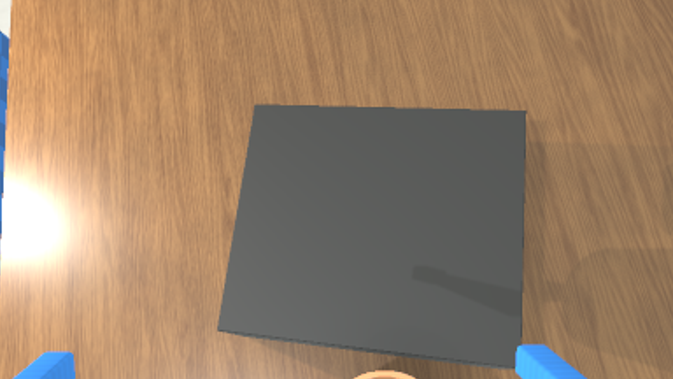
As seen in the photo, which lies farther from the camera: the point at column 184, row 41 or the box at column 382, row 232? Answer in a sentence.

The point at column 184, row 41 lies farther out.

Check whether the distance from the camera to the point at column 18, row 223 is below 40 inches. Return a boolean.

true

Of the two, the point at column 274, row 132 and the point at column 125, row 85, which one is farther back? Answer in a sentence.

That would be the point at column 125, row 85.

The point at column 554, row 0 and the point at column 475, row 258: which one is nearer to the camera? Tell me briefly.

The point at column 475, row 258, it seems.

Please report the distance between the lens and the point at column 302, row 376. Tell me briefly.

Roughly 14.3 inches from the viewpoint.

So how far is the box at column 382, row 232 from the point at column 475, row 258? Answer in a sentence.

I get 2.3 inches.

What is the direct line distance between the point at column 274, row 132 and the point at column 302, row 376? Tell me briefly.

Roughly 7.0 inches.

